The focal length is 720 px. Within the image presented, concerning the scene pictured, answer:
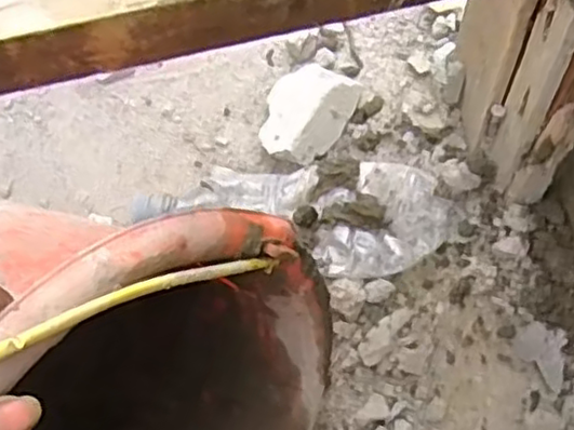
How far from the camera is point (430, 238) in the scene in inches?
21.36

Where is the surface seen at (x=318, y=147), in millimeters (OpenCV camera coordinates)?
(26, -52, 596)

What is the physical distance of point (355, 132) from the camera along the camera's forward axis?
0.608m

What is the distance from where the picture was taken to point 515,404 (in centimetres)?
51.2

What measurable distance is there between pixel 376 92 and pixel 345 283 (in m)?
0.173

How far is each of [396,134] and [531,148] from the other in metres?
0.128

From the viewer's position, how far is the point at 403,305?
1.799 ft

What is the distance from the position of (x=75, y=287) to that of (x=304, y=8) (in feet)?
0.462

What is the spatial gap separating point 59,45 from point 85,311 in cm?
10.3

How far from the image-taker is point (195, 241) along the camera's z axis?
31.2 centimetres

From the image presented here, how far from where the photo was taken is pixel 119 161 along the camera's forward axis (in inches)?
24.30

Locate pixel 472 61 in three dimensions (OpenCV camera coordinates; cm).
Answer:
(13.8, -11.1, 54.6)

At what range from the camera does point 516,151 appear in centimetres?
51.8

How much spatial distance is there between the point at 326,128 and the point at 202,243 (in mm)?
300

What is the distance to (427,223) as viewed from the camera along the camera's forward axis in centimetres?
54.6

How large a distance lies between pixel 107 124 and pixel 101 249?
0.374 meters

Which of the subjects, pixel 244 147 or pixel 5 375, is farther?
pixel 244 147

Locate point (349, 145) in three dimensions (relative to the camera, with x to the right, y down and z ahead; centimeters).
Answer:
(5.2, -5.5, 60.7)

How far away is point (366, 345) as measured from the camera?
52.7cm
